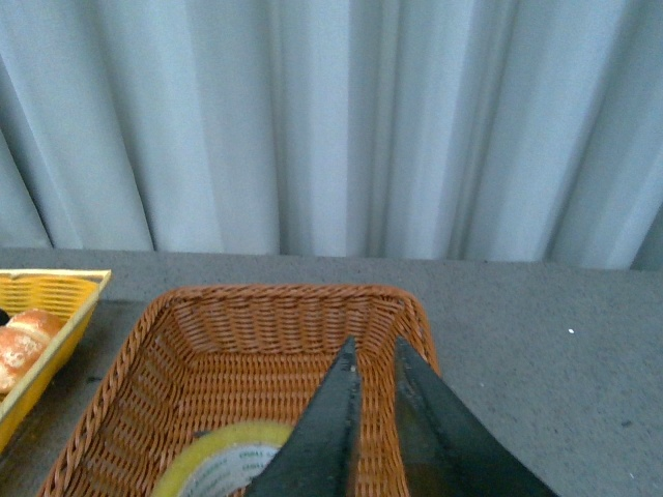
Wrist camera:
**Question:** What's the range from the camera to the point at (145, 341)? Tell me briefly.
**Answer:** Approximately 33.8 centimeters.

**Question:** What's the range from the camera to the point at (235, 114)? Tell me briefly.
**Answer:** Approximately 45.4 centimeters.

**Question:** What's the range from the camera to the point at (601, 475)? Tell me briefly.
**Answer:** Approximately 30.4 centimeters.

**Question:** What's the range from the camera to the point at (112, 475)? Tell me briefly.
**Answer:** Approximately 26.8 centimeters.

